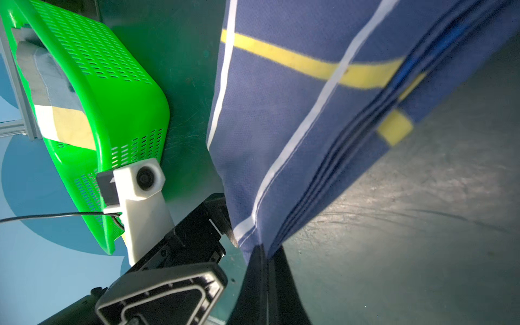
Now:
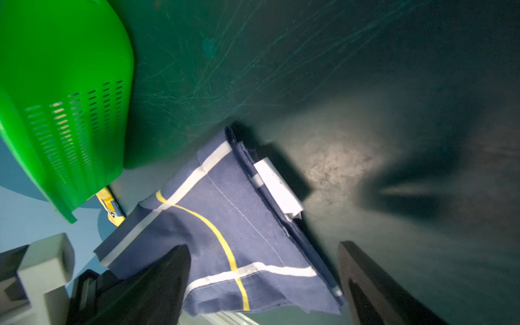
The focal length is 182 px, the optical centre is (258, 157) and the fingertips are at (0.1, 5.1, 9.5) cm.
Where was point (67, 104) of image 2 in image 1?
[129, 146]
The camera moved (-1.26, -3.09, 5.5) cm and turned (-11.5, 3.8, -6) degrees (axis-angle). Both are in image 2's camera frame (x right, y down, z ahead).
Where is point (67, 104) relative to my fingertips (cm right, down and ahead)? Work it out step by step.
Same point in image 1: (129, 146)
Lens distortion: small
Without the rotation = (129, 146) rotated by (11.5, -3.8, 6) degrees = (108, 91)
Parallax in x = 108 - 67 = 41 px
Pixels from centre = 108 - 258 = -150 px
Depth = (focal length * move right - pixels from centre * move ahead) / parallax = (182 * (-1.26) - (-150) * 5.5) / 41 = (-229.32 - (-825)) / 41 = 595.68 / 41 = 14.5 cm
Right of the camera ≈ -15.3 cm
Down from the camera ≈ -3.9 cm
From the fingertips = (right, down, depth) - fingertips = (-15.3, -3.9, 14.5) - (0.1, 5.1, 9.5) = (-15.4, -9.0, 5.0) cm
Between the fingers? no
